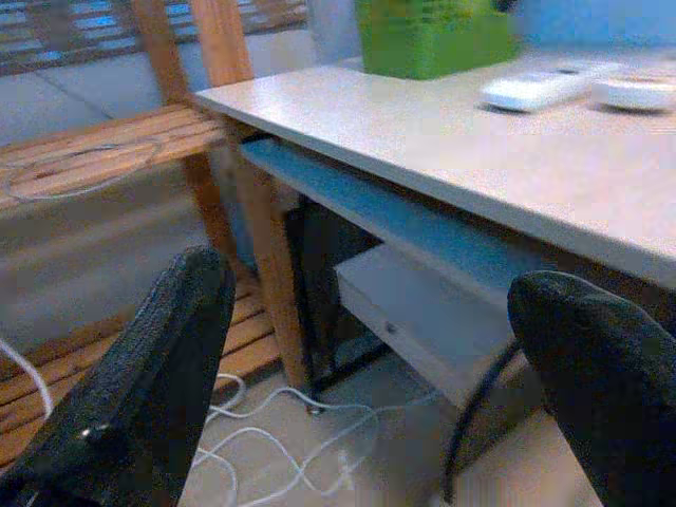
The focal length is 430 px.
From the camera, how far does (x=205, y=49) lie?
60.0cm

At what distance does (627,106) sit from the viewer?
0.28m

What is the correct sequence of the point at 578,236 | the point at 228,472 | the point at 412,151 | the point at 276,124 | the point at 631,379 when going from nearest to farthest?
the point at 631,379 → the point at 578,236 → the point at 412,151 → the point at 276,124 → the point at 228,472

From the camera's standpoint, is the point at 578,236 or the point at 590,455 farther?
the point at 578,236

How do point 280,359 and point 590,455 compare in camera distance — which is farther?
point 280,359

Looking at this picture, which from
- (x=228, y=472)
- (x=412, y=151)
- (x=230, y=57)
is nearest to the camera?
(x=412, y=151)

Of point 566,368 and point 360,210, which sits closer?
point 566,368

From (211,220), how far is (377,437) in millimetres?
668

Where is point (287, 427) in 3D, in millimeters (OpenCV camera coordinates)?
(-104, 367, 876)

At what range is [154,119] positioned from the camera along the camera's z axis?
834 mm

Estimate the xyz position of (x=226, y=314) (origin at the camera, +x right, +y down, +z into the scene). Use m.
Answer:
(-0.024, 0.014, 0.090)

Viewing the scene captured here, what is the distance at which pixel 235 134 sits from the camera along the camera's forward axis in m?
0.61

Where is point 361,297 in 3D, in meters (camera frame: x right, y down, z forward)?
(0.039, 0.080, 0.709)

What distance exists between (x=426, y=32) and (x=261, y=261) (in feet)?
1.54

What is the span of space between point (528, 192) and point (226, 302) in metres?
0.17

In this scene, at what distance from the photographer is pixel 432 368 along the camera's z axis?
579mm

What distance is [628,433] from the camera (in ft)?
0.22

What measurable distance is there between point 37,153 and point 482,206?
80.1cm

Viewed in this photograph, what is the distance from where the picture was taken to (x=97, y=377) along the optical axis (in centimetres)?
6.2

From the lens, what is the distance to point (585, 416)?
0.249ft

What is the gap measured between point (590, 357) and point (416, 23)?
447mm

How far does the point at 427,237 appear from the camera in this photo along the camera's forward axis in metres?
0.27

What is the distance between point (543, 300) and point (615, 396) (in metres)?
0.02
